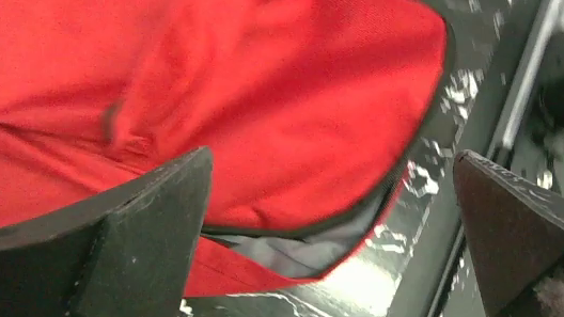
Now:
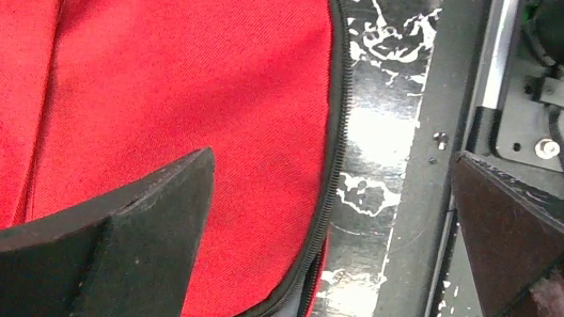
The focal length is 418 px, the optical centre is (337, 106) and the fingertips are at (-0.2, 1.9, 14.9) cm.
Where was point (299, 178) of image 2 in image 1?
[402, 116]
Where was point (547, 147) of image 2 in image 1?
[544, 181]
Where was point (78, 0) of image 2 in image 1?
out of view
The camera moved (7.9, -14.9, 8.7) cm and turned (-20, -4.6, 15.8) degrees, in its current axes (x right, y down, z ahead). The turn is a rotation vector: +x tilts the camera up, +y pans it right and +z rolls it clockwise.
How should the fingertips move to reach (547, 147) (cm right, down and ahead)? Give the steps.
Same point in image 1: (544, 181)
Lens distortion: small
With the camera's turn undone = (544, 181) rotated by (20, 4.6, -15.8) degrees = (586, -33)
Disparity in y = -33 - 147 = -180 px
Pixels from centre = -33 - 106 = -139 px
Depth = (focal length · move down - pixels from centre · move ahead) / disparity = (418 · (-14.9) - (-139) · 8.7) / (-180) = (-6228.2 - (-1209.3)) / (-180) = -5018.9 / (-180) = 27.9 cm
Right of the camera ≈ 14.2 cm
Down from the camera ≈ 2.8 cm
Offset = (right, down, depth) - fingertips = (14.2, 2.8, 27.9) - (-0.2, 1.9, 14.9) = (14.4, 0.9, 13.0) cm
Between the fingers? no
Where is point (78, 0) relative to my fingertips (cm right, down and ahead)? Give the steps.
Same point in image 1: out of view, so can't triangulate
Depth ≈ 23.5 cm
Right of the camera = (x - centre x) · depth / focal length = (78 - 337) · 23.5 / 418 = -14.6 cm
Down from the camera = (y - centre y) · depth / focal length = (0 - 106) · 23.5 / 418 = -6.0 cm
Offset = (right, down, depth) - fingertips = (-14.6, -6.0, 23.5) - (-0.2, 1.9, 14.9) = (-14.4, -7.9, 8.6) cm
Between the fingers? no
